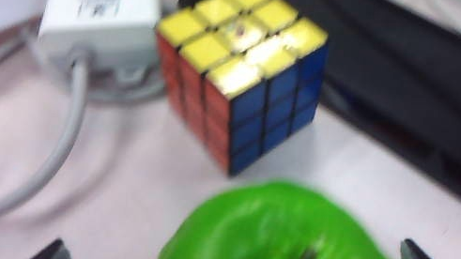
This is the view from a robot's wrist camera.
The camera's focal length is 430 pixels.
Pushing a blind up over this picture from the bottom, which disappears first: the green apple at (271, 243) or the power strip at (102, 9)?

the green apple

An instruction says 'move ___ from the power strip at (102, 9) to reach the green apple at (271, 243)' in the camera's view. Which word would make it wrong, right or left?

left

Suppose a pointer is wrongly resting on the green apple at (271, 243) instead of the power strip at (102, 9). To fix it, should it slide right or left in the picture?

left

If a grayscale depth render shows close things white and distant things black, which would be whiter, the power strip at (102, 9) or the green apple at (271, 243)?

the green apple

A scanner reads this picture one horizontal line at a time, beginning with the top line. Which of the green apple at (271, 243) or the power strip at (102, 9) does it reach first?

the power strip

